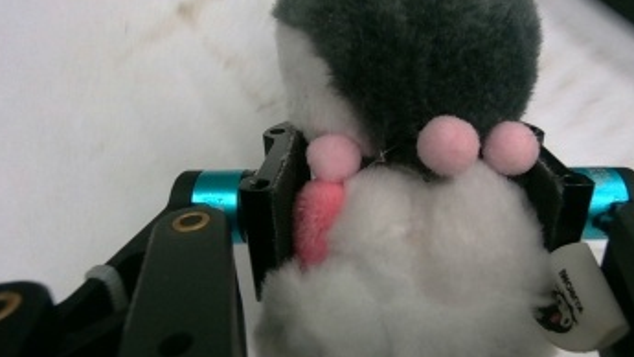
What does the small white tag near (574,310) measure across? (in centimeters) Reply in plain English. The estimated width of the small white tag near (574,310) is 1.4 cm.
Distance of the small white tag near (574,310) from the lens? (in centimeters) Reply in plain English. From the viewpoint of this photo, the small white tag near (574,310) is 7.2 cm away.
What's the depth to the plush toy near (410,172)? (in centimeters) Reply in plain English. The range from the camera to the plush toy near (410,172) is 9.1 cm.
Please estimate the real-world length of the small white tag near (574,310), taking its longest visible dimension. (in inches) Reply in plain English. At its longest, the small white tag near (574,310) measures roughly 0.8 in.
